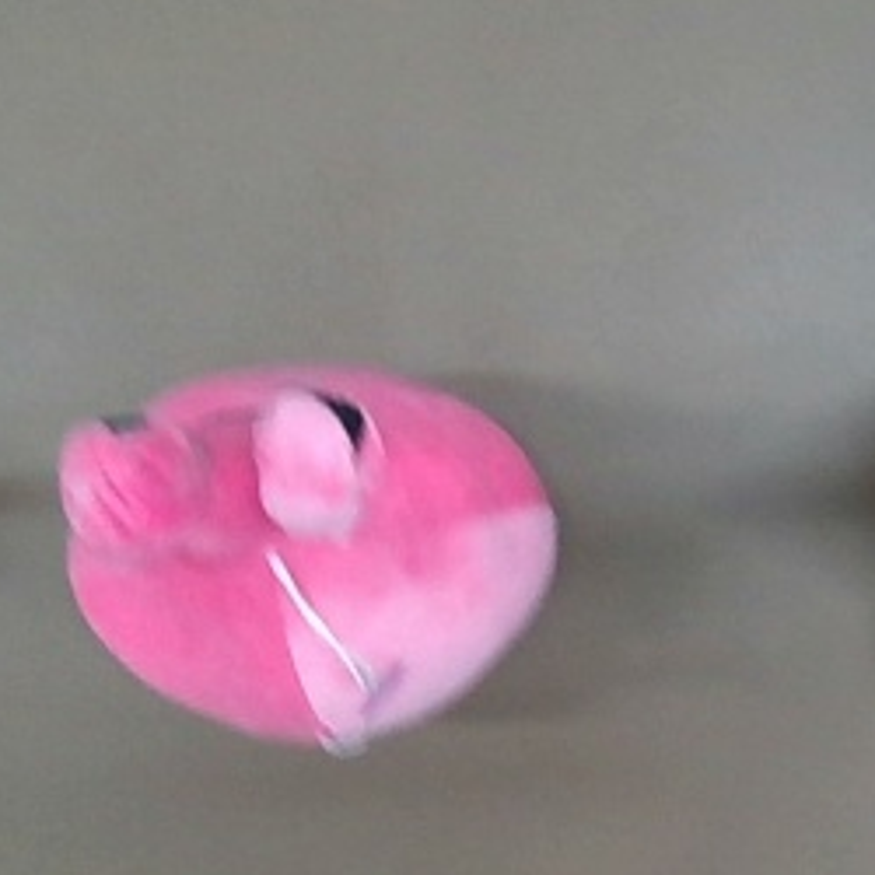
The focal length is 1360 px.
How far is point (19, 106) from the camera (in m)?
0.607
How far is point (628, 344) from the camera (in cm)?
59.0
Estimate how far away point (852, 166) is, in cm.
57.0
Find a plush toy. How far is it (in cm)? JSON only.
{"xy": [309, 551], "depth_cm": 45.3}
